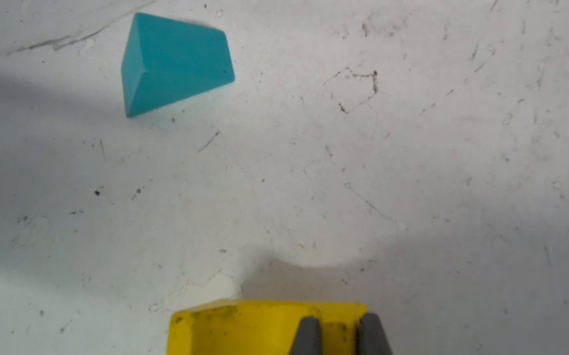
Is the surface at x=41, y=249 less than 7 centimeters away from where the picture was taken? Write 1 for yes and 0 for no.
0

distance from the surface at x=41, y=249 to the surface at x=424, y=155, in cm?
The distance is about 18.1 centimeters.

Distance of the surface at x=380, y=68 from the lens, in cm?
14.7 centimeters.

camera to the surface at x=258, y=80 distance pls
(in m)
Roughly 0.163 meters from the viewpoint.

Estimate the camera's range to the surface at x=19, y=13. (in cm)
Roughly 21.2 centimeters from the viewpoint.

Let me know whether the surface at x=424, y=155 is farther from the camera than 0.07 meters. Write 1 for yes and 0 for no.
1

